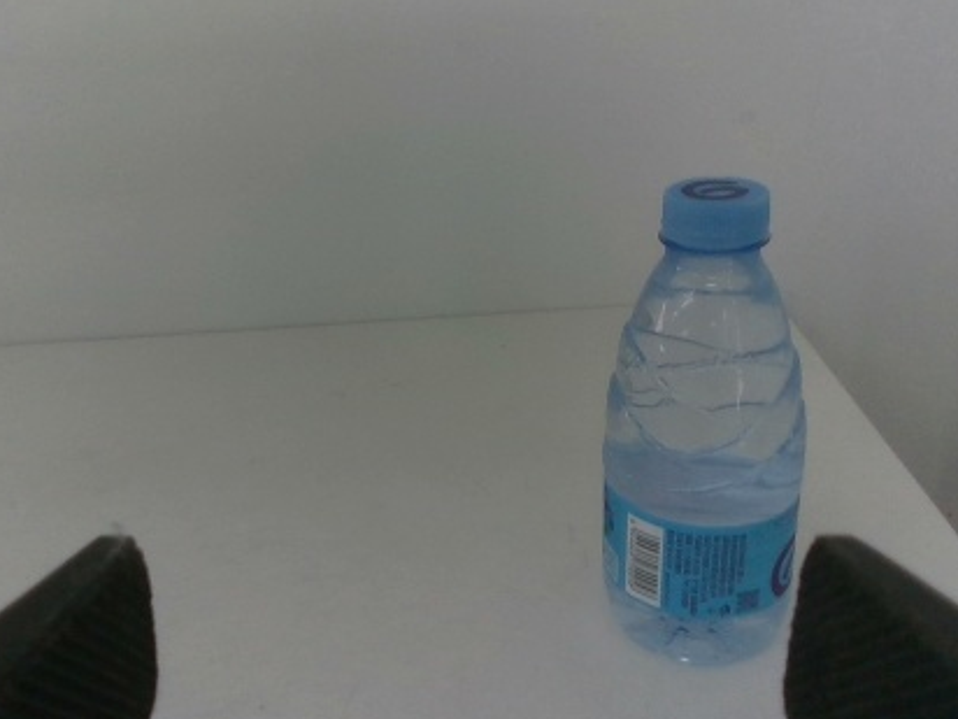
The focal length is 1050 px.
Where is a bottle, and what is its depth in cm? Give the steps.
Position in the image: (703, 447)
Endpoints: (688, 661), (724, 181)
Size in the image = √((724 − 688)² + (661 − 181)²) = 481 px
True size ≈ 16.4 cm
Distance from the camera = focal length × true size ÷ size in the image = 1050 × 16.4 ÷ 481 = 35.8 cm
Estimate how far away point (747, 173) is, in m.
0.62
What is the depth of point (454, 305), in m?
0.66
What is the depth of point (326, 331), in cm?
64.1
